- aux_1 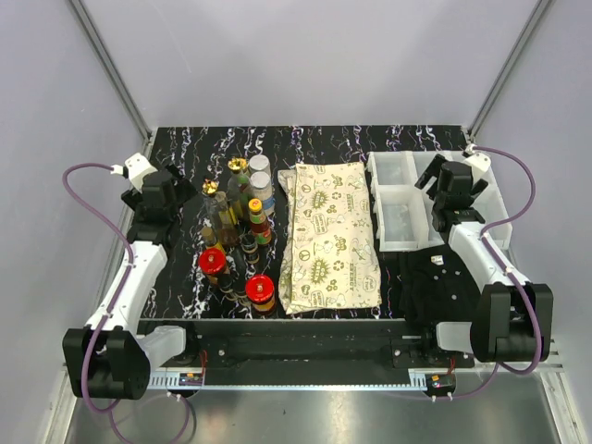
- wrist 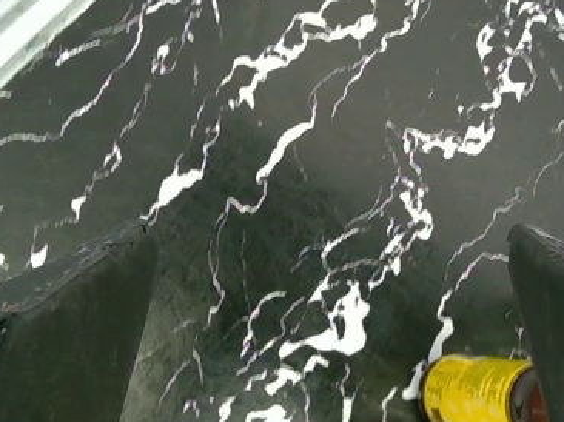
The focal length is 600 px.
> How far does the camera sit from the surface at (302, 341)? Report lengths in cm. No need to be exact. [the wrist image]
34
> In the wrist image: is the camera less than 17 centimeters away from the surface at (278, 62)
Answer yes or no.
No
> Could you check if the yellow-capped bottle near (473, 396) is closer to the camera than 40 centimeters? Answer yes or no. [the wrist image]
Yes
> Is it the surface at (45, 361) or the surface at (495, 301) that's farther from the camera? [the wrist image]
surface at (495, 301)
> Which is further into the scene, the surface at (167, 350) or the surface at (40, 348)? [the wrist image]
surface at (167, 350)
